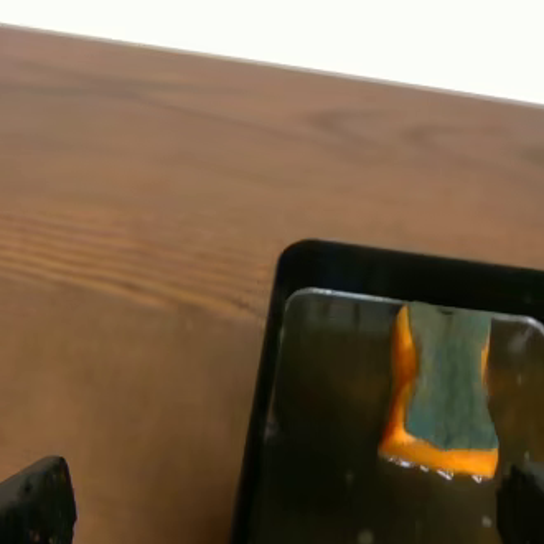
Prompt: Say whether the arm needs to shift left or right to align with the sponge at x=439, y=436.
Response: For the sponge, it's right.

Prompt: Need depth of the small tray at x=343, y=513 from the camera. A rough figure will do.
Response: Estimated at 25 centimeters.

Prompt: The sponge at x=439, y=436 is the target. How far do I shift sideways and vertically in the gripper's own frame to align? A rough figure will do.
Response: In gripper coordinates, pointing the fingers straight at the sponge at x=439, y=436 calls for a shift of 7 centimeters right and 10 centimeters down.

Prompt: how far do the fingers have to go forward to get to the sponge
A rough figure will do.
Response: Around 13 centimeters forward.

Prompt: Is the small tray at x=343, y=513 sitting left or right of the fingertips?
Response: right

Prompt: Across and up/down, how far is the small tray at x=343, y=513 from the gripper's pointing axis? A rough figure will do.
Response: It's 3 centimeters right and 13 centimeters down in the gripper's frame.

